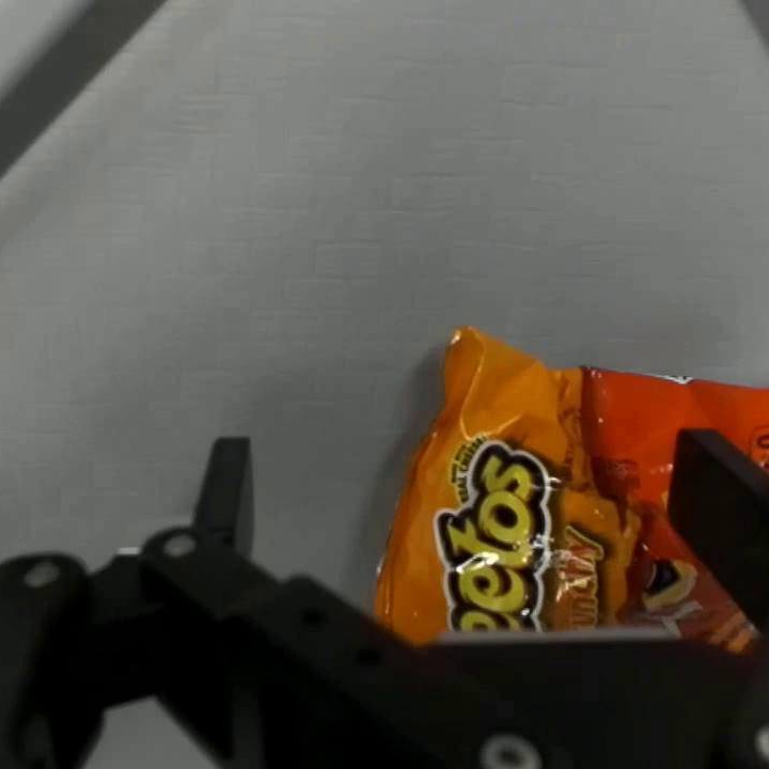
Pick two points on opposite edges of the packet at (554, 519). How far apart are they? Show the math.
Real size: about 5.4 cm
Edge pixels: (408, 474), (635, 545)
Apparent size = sqrt((635 - 408)^2 + (545 - 474)^2) = 238 px
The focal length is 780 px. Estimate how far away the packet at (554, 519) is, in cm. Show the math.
Depth = focal length * real size / apparent size = 780 * 5.4 / 238 = 17.7 cm
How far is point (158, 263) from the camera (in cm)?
18.5
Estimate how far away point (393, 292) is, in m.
0.19
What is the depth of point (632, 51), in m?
0.18
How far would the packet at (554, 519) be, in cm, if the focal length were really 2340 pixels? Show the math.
Depth = focal length * real size / apparent size = 2340 * 5.4 / 238 = 53.1 cm
